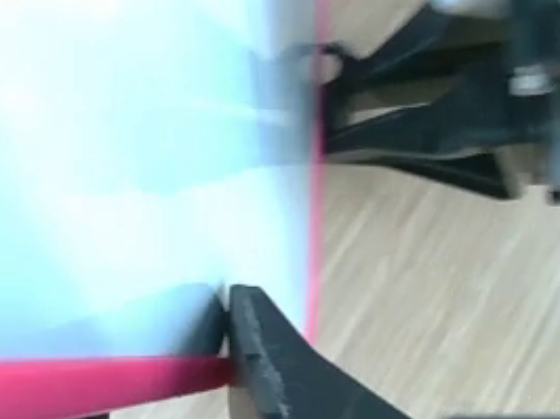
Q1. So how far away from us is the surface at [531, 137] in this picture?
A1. 225 millimetres

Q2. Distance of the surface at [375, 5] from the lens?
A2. 365 millimetres

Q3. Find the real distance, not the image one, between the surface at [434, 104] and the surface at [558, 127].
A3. 47 millimetres

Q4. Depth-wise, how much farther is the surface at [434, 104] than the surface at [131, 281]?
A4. 132 millimetres

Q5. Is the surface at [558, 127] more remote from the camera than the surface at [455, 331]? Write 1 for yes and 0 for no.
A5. 0

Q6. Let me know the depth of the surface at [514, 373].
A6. 393 millimetres

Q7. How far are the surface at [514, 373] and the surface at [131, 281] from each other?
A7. 303 millimetres

